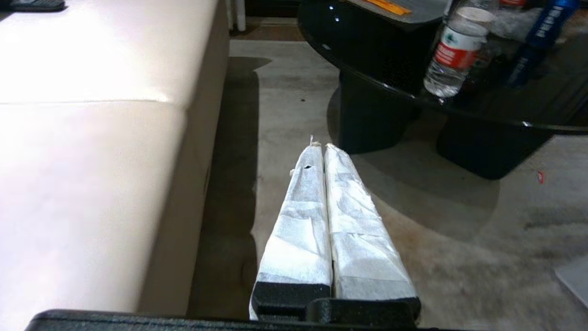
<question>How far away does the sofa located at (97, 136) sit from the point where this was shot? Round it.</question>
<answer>45 cm</answer>
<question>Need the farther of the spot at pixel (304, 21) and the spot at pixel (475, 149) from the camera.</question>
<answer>The spot at pixel (475, 149)</answer>
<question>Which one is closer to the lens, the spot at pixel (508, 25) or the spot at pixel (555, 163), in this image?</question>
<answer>The spot at pixel (508, 25)</answer>
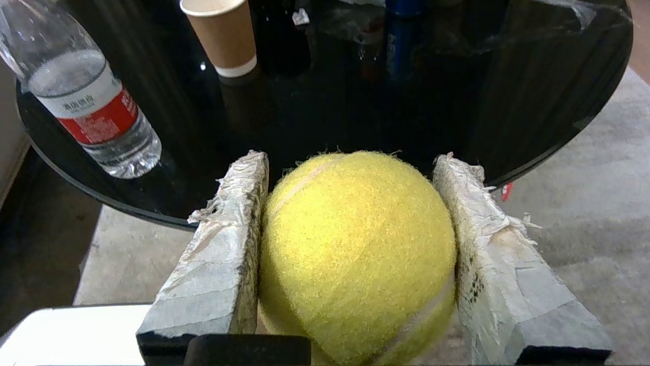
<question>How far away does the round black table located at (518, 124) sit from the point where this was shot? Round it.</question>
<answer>38 cm</answer>
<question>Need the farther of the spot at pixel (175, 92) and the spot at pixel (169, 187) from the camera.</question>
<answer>The spot at pixel (175, 92)</answer>
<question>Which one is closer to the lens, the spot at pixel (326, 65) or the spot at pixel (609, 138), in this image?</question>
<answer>The spot at pixel (326, 65)</answer>
